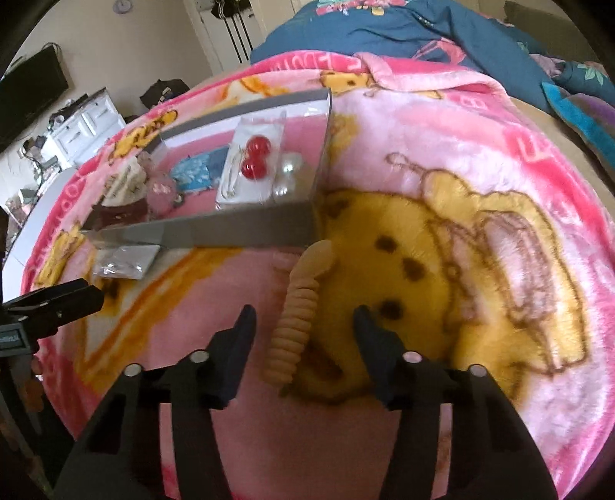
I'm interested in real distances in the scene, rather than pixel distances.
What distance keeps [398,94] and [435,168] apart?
0.177m

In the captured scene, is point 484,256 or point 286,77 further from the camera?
point 286,77

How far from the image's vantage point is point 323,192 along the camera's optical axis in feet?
0.539

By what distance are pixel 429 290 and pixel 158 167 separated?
39.0 centimetres

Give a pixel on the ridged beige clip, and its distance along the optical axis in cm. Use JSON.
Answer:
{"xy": [296, 327], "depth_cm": 11.2}

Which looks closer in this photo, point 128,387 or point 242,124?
point 128,387

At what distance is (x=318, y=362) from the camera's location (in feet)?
0.351

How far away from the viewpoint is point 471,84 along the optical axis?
0.251 meters

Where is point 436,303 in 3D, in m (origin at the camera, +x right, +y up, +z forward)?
(0.068, -0.026, 0.107)

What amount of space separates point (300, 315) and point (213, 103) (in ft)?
1.834

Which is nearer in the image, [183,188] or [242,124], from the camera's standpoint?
[242,124]

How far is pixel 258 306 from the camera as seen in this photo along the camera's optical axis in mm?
135

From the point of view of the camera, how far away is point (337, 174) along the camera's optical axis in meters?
0.193

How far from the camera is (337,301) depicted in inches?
4.91

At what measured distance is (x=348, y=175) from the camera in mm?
188

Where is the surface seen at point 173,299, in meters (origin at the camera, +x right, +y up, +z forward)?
(-0.096, -0.034, 0.149)

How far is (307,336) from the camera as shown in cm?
11.1

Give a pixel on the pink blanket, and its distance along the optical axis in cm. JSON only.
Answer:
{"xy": [442, 127], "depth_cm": 19.5}

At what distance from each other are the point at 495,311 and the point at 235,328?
0.131 meters
